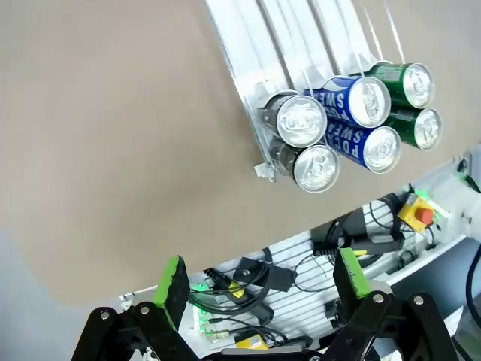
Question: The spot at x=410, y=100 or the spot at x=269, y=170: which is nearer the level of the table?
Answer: The spot at x=269, y=170 is lower.

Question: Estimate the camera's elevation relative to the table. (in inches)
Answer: The camera is at 15.0 inches.

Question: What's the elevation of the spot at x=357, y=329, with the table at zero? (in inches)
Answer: Its height is 13.0 inches.

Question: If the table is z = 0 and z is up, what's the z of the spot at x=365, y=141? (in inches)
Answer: Its height is 5.6 inches.

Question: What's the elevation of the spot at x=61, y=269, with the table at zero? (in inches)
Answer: Its height is 0.0 inches.

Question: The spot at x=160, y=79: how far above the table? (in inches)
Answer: Its height is 0.0 inches.

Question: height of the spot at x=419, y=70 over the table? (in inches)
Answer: It's 5.5 inches up.

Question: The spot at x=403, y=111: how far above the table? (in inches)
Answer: It's 4.6 inches up.

